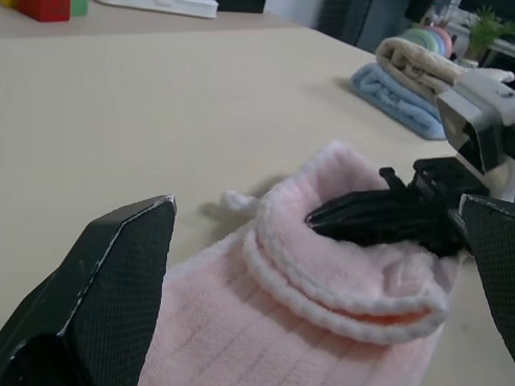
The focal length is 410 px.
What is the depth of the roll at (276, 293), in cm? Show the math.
True span ~ 13.6 cm
Endpoints: (174, 266), (438, 337)
Apparent span = sqrt((438 - 174)**2 + (337 - 266)**2) = 273 px
Distance = focal length * true span / apparent span = 410 * 13.6 / 273 = 20.4 cm
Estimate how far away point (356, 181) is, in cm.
29.0
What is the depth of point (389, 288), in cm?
21.1
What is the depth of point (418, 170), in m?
0.27
